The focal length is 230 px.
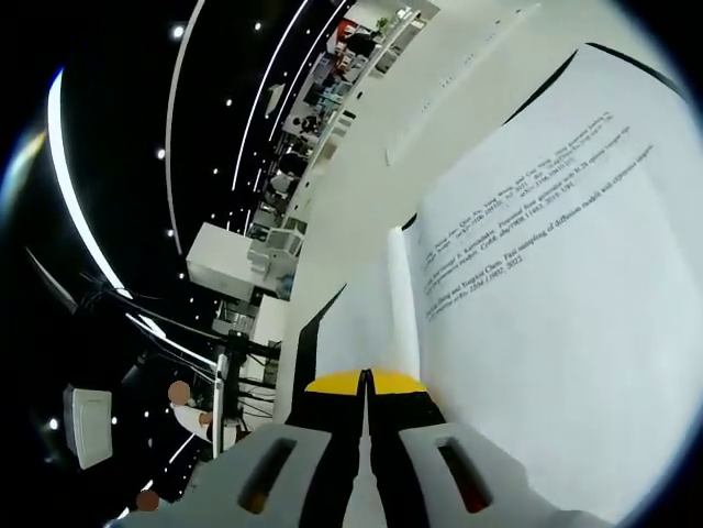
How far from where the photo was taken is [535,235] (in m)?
0.066

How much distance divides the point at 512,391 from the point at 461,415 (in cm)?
2.2

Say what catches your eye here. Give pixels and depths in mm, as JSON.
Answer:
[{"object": "printed page", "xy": [549, 276], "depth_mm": 57}]

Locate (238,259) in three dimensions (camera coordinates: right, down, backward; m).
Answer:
(-2.267, -0.186, -3.888)

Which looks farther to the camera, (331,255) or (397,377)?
(331,255)

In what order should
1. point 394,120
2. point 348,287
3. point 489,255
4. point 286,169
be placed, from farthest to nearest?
point 286,169
point 394,120
point 348,287
point 489,255

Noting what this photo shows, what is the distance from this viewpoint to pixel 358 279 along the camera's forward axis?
21.9 centimetres

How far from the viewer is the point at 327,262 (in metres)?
0.354

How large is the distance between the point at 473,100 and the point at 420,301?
0.166 meters

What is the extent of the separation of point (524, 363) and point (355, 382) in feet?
0.228

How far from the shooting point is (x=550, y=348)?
0.162 feet

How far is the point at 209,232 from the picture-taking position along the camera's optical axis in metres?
3.920

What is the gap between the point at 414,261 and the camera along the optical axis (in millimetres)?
131

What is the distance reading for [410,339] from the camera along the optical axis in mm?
113

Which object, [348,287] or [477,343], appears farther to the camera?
[348,287]

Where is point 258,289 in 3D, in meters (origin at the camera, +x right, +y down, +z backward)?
(-1.872, 0.380, -3.949)

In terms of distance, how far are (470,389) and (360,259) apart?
185 mm

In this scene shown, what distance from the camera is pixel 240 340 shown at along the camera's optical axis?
0.543m
